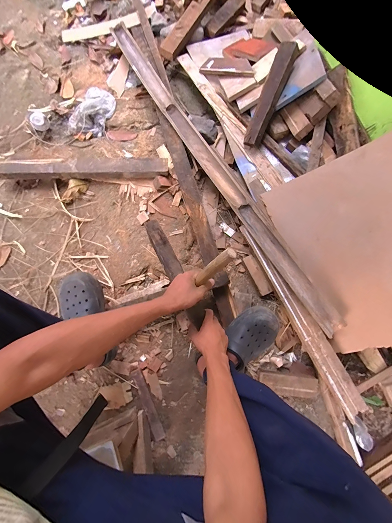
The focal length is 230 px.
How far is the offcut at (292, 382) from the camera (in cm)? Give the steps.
Edges: (259, 381), (318, 390)
Physical size ≈ 18.5 cm
Apparent size = √((318 - 259)² + (390 - 381)²) = 60 px
Distance = focal length × physical size / apparent size = 230 × 18.5 / 60 = 70.9 cm
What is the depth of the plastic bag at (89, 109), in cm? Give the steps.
Edges: (97, 87), (74, 135)
Physical size ≈ 22.9 cm
Apparent size = √((97 - 74)² + (135 - 87)²) = 53 px
Distance = focal length × physical size / apparent size = 230 × 22.9 / 53 = 99.4 cm
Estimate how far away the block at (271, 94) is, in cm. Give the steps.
Edges: (293, 40), (250, 147)
Physical size ≈ 39.5 cm
Apparent size = √((293 - 250)² + (147 - 40)²) = 115 px
Distance = focal length × physical size / apparent size = 230 × 39.5 / 115 = 79.0 cm
